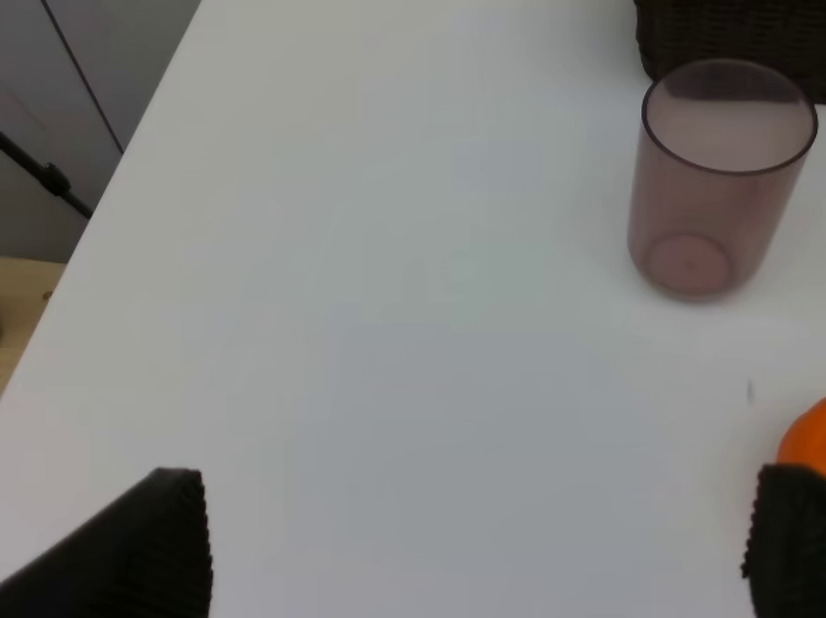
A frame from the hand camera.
Prompt: Suppose someone pokes the cup at [728, 133] so it slides left in the picture; does it go toward the centre or away from the centre of the frame? Format: JSON
Response: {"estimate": "toward the centre"}

Prompt: Do you agree or disagree: the gripper isn't to the left of the cup at [728, 133] in the wrist camera image. Format: JSON
Response: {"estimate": "disagree"}

Prompt: Relative to the dark basket at [804, 9], is steering to the right a move away from or toward it? Format: JSON
Response: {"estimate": "toward"}

